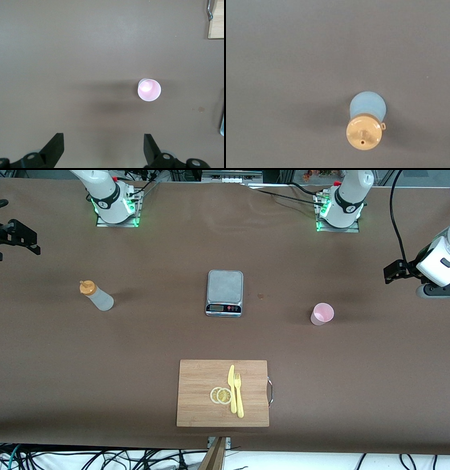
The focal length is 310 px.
What's the z-distance of the spot at column 326, row 80 from the camera? 614 millimeters
Would you say the bottle at column 365, row 129 or the spot at column 261, row 72 is farther from the camera? The spot at column 261, row 72
depth from camera for the spot at column 312, row 112 628 millimeters
